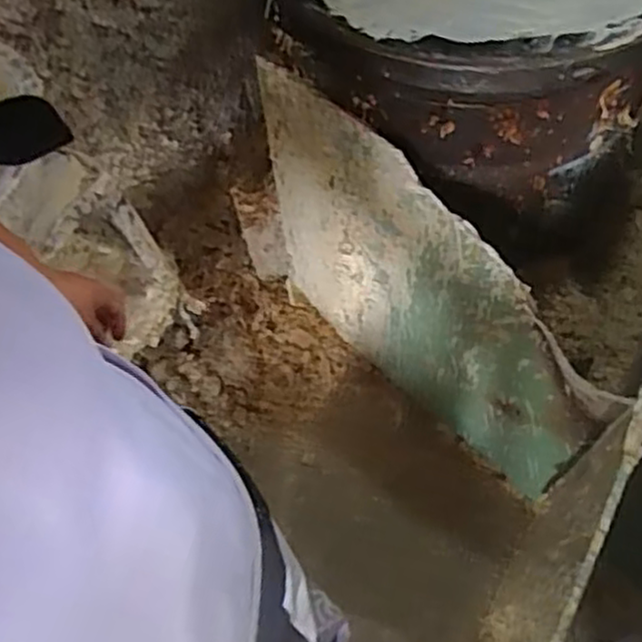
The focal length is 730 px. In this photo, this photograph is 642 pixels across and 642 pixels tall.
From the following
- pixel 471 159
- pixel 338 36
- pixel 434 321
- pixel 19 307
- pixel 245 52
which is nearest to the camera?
pixel 19 307

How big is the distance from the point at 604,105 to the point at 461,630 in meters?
0.816

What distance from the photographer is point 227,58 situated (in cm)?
137.6

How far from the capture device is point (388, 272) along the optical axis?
43.37 inches

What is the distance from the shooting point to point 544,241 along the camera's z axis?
4.618 ft

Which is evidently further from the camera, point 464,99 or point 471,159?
point 471,159

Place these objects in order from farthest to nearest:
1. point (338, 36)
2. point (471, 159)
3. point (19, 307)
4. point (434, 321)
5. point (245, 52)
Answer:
point (245, 52) > point (434, 321) > point (471, 159) > point (338, 36) > point (19, 307)

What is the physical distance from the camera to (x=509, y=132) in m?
0.877

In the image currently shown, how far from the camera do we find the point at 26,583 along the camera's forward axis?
0.248m

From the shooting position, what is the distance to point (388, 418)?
1.365 metres

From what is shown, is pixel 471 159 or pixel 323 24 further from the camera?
pixel 471 159

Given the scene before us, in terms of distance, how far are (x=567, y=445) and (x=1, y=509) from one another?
2.945 feet

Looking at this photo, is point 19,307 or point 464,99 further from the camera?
point 464,99

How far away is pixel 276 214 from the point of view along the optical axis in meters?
1.285

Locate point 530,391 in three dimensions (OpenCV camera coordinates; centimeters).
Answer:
(29.5, 9.9, 99.3)

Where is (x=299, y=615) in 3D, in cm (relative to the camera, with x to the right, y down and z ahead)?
(-2.0, 33.6, 86.2)

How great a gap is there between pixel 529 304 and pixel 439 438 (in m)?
0.499

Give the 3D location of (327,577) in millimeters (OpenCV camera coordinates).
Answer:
(16, 416, 1214)

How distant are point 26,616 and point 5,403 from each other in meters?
0.067

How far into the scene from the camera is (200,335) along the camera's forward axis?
1.372m

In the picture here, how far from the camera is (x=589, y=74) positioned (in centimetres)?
79.2

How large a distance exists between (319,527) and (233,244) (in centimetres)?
55.0

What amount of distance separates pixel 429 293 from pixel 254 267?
47.7 cm
